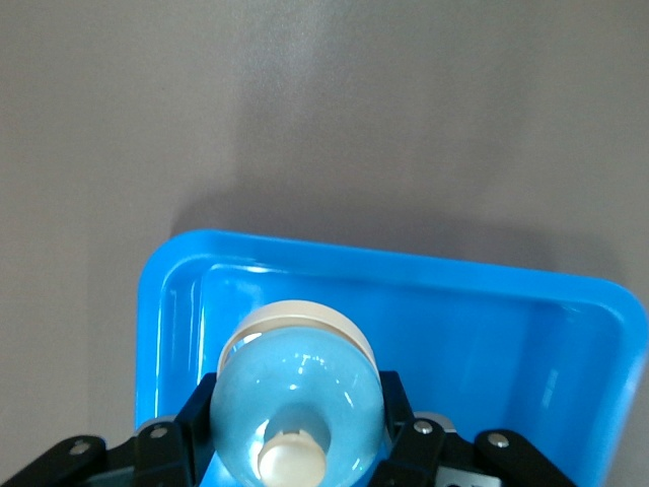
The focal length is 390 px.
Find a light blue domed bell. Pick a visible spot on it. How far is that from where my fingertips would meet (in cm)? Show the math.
Where the fingertips would meet: at (300, 388), depth ≈ 16.4 cm
Light blue domed bell: at (297, 400), depth ≈ 11.3 cm
Ahead = object depth - fingertip depth = 11.3 - 16.4 = -5.1 cm
Right of the fingertips ≈ 0.2 cm
Down from the fingertips ≈ -1.5 cm
Total distance = √(ahead² + right² + down²) = √((-5.1)² + 0.2² + (-1.5)²) = 5.3 cm
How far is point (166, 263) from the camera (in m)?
0.188
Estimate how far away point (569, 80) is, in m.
0.204
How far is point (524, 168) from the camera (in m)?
0.214
